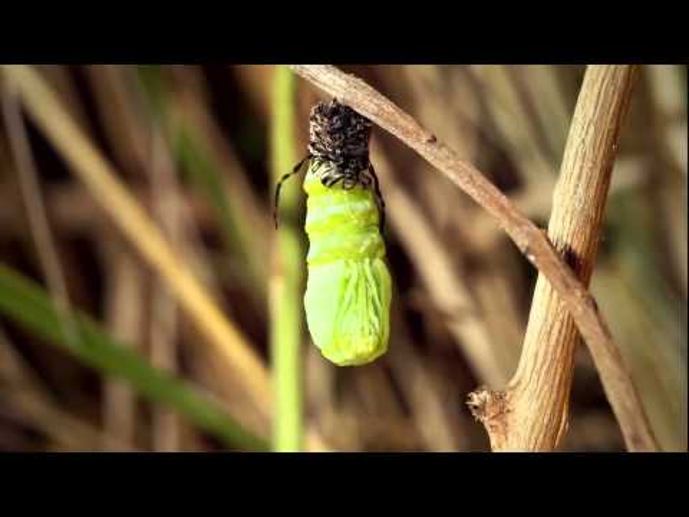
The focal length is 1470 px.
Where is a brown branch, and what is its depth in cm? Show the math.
Position in the image: (513, 229)
Edge pixels: (323, 65), (653, 447)
Span in the image = √((653 - 323)² + (447 - 65)²) = 505 px
Actual span ≈ 5.7 cm
Distance = focal length × actual span / span in the image = 1470 × 5.7 / 505 = 16.6 cm
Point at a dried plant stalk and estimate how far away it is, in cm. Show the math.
Position in the image: (549, 313)
Edge pixels: (540, 448), (606, 66)
Span in the image = √((606 - 540)² + (448 - 66)²) = 388 px
Actual span ≈ 4.5 cm
Distance = focal length × actual span / span in the image = 1470 × 4.5 / 388 = 17.0 cm
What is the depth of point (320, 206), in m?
0.210
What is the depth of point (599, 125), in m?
0.170
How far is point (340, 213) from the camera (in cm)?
20.8
